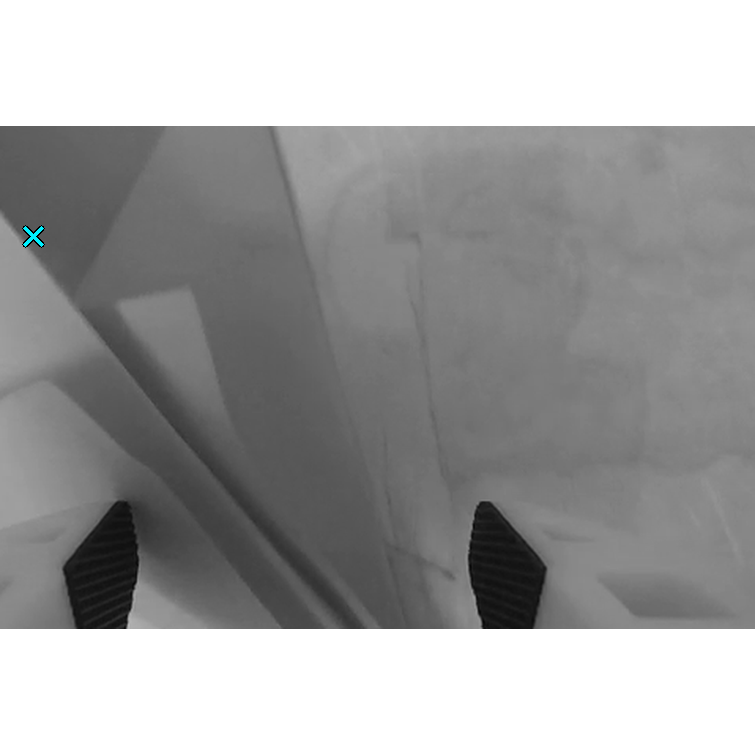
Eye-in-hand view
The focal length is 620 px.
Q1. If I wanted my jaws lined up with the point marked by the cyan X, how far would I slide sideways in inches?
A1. Left: 2in

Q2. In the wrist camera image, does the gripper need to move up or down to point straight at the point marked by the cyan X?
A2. Up

